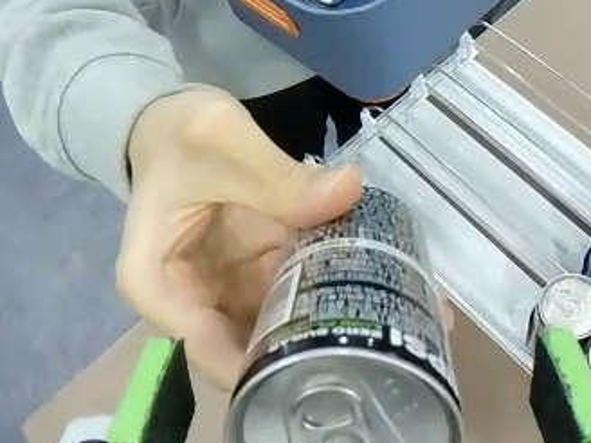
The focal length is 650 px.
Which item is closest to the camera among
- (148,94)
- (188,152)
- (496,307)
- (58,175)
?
(188,152)

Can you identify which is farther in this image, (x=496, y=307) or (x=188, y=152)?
(x=496, y=307)

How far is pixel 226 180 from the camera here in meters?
0.226

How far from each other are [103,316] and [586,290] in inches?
56.05

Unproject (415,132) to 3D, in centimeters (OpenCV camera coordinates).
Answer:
(12.6, -9.4, 67.3)

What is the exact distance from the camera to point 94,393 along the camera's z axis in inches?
25.39

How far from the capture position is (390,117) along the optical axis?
2.248 ft

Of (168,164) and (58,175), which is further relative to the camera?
(58,175)

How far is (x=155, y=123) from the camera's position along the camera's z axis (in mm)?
249

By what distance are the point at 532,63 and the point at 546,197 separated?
6.59 inches

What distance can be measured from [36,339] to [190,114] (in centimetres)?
162.6

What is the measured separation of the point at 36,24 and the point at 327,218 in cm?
22.0

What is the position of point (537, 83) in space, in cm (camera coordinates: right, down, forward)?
(26.6, -14.9, 66.6)

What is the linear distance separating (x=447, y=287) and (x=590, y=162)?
19.8cm

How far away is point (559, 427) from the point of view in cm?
12.0

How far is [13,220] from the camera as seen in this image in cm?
184.3

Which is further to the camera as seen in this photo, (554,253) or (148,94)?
(554,253)

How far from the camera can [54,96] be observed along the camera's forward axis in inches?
12.27

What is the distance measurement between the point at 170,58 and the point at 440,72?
43.5 cm

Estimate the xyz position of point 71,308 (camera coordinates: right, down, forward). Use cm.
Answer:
(-60.9, 24.5, 168.8)

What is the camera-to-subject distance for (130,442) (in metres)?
0.111

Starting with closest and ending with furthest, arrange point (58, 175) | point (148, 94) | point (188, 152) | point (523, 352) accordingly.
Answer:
1. point (188, 152)
2. point (148, 94)
3. point (523, 352)
4. point (58, 175)

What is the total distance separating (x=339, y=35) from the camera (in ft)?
1.221
